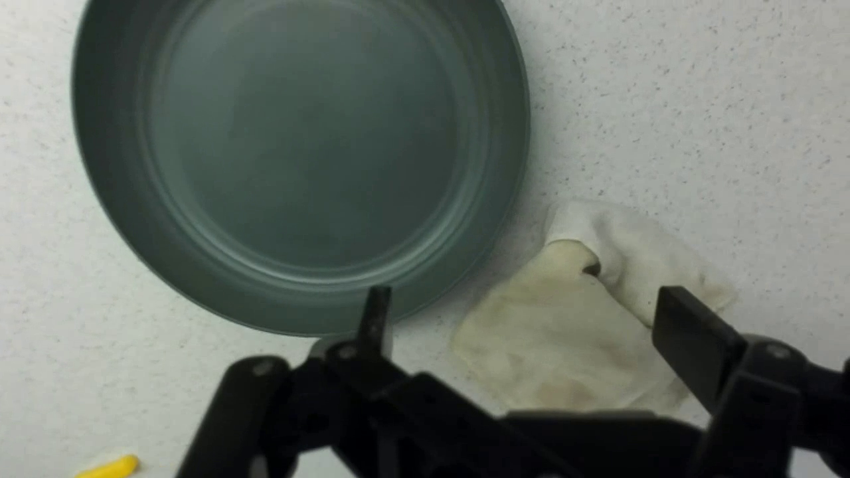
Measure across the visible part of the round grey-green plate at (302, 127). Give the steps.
True size ≈ 25.5 cm
Edge pixels: (87, 167), (523, 167)
Size in the image = 523 - 87 = 436 px
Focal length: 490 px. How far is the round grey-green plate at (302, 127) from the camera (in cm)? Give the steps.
Distance from the camera = focal length * true size / size in the image = 490 * 25.5 / 436 = 28.7 cm
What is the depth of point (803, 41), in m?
0.28
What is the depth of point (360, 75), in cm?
28.9
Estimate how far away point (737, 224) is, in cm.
31.5
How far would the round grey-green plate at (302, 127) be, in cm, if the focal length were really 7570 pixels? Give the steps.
Distance from the camera = focal length * true size / size in the image = 7570 * 25.5 / 436 = 442.7 cm
